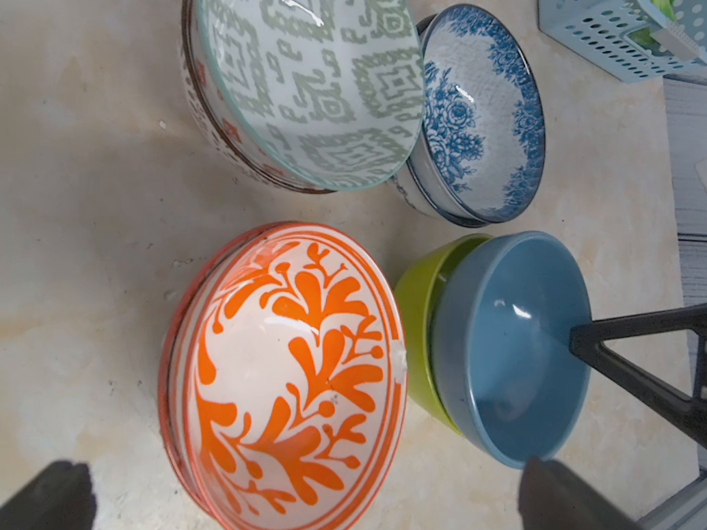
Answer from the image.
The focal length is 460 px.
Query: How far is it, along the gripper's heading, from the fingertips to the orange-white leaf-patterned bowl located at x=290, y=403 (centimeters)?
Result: Looks like 9.6 centimeters.
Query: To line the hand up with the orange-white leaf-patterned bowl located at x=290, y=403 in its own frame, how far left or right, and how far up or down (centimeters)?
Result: Move the gripper 0.2 centimeters right and 9.3 centimeters down.
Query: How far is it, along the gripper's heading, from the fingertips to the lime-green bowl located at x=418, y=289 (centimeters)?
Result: Looks like 14.3 centimeters.
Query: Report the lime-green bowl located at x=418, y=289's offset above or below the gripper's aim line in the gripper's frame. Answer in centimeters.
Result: In the gripper's frame, the vertical correction needed to align with the lime-green bowl located at x=418, y=289 is 6.4 centimeters down.
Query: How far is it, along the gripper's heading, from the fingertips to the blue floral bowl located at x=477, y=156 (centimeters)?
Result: Looks like 22.0 centimeters.
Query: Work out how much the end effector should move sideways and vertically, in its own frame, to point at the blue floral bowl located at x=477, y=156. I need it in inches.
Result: The sideways and vertical offset from the gripper's axis to the blue floral bowl located at x=477, y=156 is 4.9 inches right and 0.8 inches down.
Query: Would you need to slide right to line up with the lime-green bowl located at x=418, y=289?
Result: Yes
